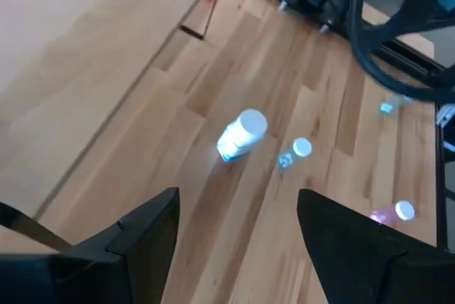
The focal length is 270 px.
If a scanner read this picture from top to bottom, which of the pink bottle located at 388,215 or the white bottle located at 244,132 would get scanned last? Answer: The pink bottle.
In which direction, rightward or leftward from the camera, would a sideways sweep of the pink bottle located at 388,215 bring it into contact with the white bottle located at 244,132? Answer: Leftward.
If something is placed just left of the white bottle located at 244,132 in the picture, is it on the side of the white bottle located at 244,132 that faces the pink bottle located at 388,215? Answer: No.
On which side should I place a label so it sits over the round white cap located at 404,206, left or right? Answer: Right.
